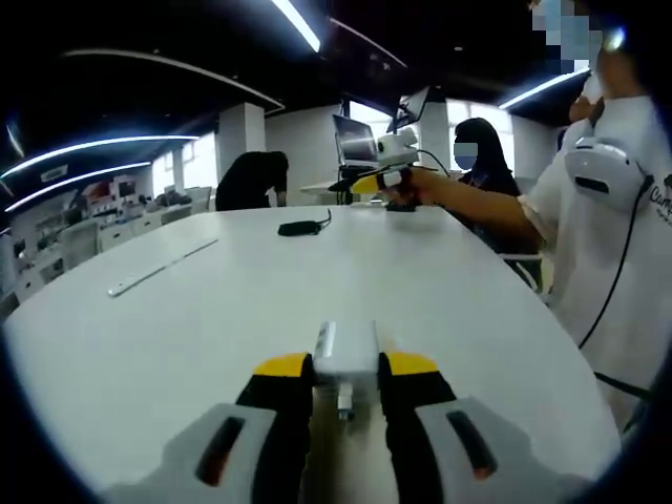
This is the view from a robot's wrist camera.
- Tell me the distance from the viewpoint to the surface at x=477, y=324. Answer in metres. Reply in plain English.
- The camera is 0.16 meters from the surface at x=477, y=324.
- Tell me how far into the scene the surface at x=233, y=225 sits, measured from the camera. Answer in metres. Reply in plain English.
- Around 0.63 meters.
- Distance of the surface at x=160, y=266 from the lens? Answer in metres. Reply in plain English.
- 0.33 meters from the camera.
